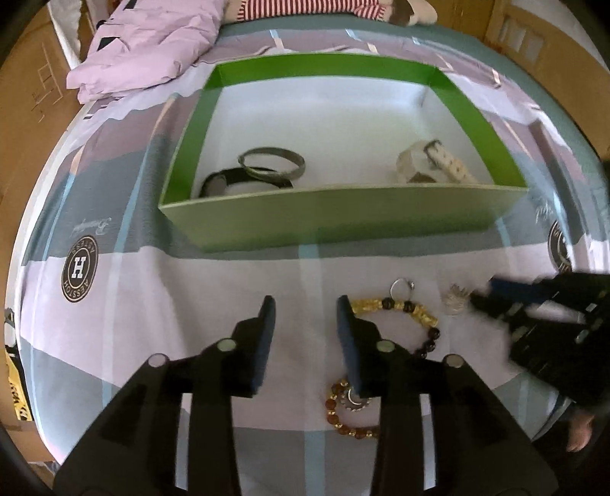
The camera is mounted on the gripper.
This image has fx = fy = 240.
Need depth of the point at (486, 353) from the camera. Approximately 13.9 centimeters.
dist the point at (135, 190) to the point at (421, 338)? Approximately 32.1 centimeters.
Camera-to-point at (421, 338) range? Approximately 15.1 centimeters.
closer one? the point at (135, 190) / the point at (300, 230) The point at (300, 230).
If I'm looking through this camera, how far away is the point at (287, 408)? Approximately 13.4 centimeters.
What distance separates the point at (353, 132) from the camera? Approximately 23.7 centimeters.
